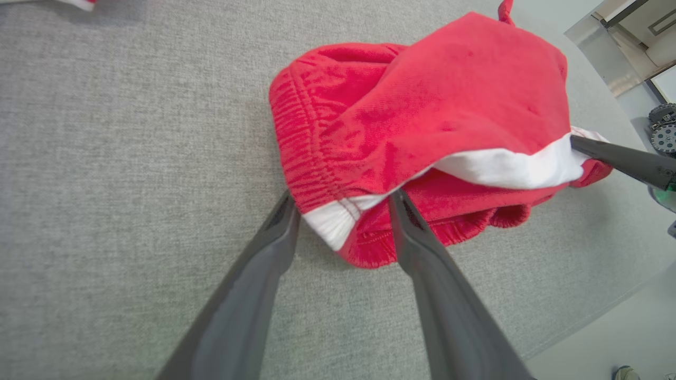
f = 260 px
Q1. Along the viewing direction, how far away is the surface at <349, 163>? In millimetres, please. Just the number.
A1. 90

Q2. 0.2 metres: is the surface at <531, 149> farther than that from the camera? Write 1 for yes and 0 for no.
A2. 0

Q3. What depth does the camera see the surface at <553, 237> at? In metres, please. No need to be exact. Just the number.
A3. 0.21

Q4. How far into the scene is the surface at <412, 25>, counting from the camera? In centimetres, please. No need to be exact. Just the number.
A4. 23

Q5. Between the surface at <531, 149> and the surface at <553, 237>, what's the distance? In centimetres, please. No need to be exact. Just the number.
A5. 12

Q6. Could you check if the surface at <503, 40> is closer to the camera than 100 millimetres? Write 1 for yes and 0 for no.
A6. 0

